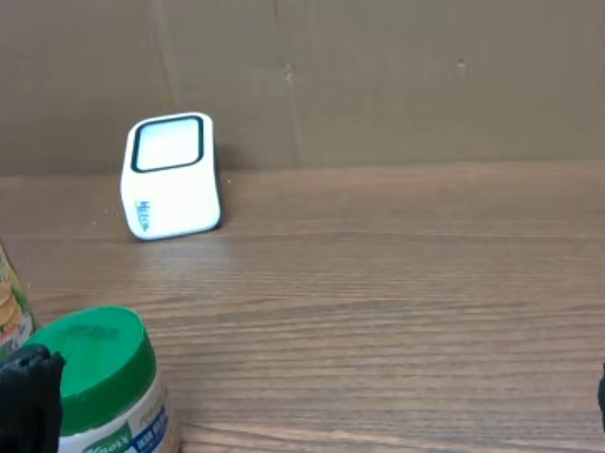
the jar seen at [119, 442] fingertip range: 21.7 centimeters.
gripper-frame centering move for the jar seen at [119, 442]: Left: 11.0 centimeters and down: 15.2 centimeters.
